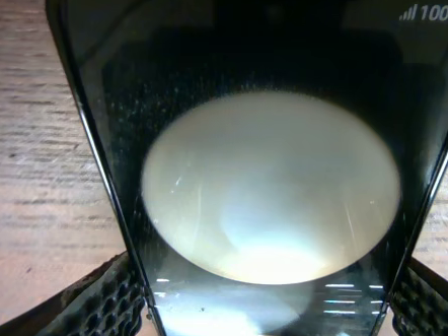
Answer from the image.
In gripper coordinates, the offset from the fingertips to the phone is 1 centimeter to the left, 6 centimeters up and 1 centimeter back.
